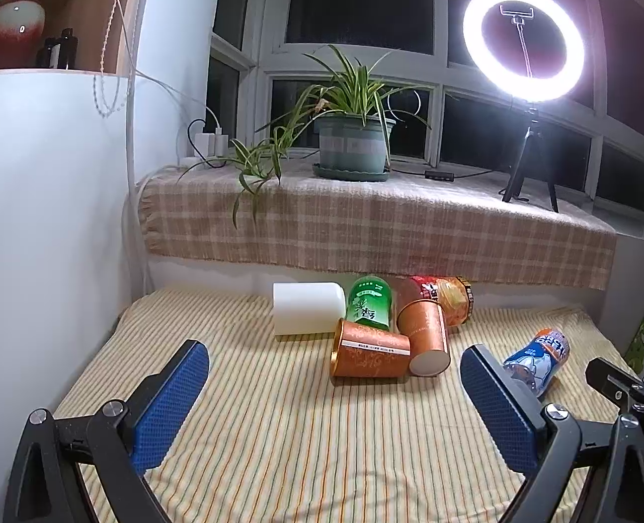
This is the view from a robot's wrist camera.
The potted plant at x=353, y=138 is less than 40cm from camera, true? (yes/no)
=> No.
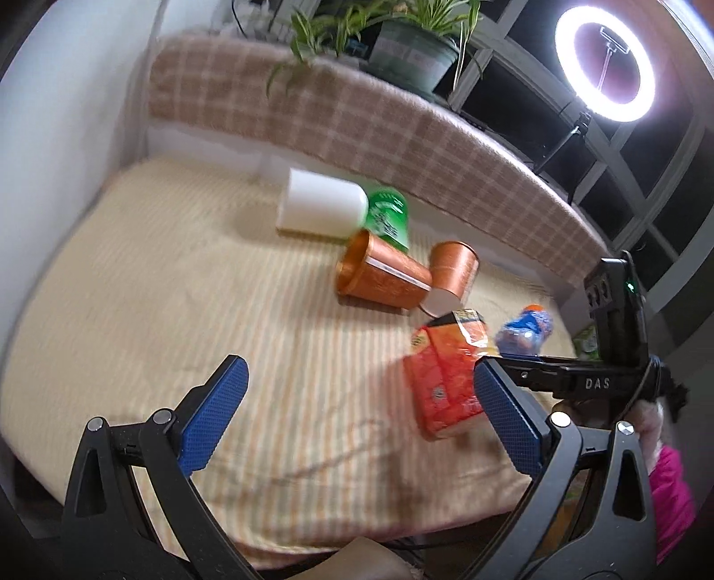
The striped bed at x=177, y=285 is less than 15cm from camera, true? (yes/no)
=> No.
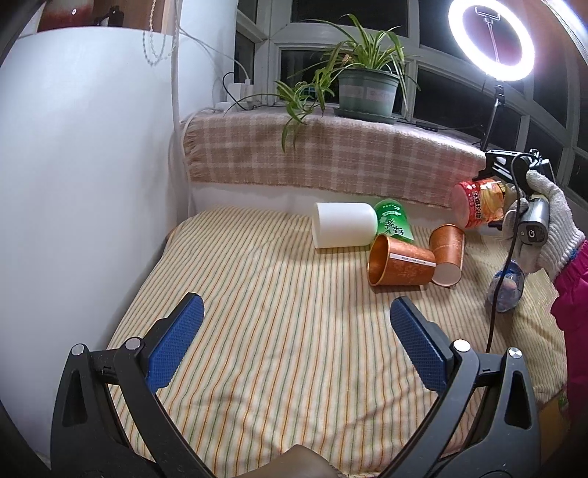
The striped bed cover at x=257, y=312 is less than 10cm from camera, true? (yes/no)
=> No.
